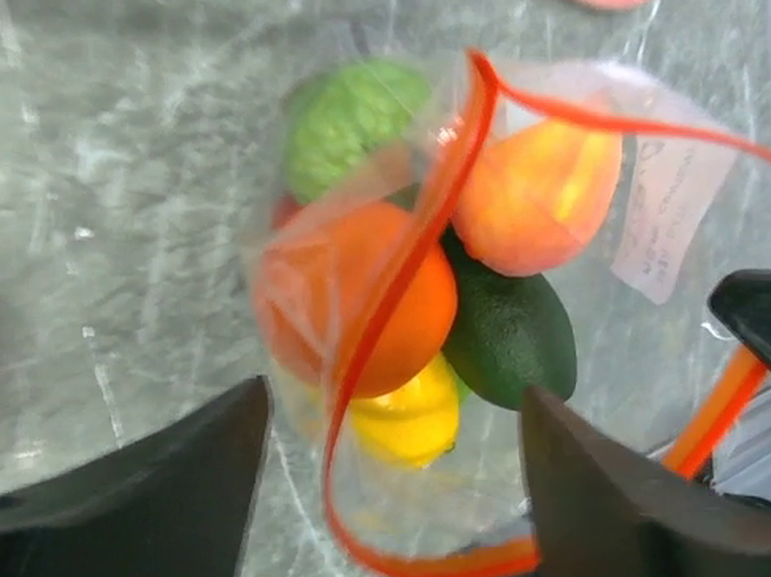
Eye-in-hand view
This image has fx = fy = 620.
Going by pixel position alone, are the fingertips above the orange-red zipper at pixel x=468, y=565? Yes.
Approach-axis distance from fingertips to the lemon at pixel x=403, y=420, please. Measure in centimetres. Estimated 6.3 cm.
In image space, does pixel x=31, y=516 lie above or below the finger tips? In the photo, pixel x=31, y=516 is below the finger tips.
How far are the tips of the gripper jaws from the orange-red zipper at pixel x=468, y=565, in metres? I estimate 0.094 m.
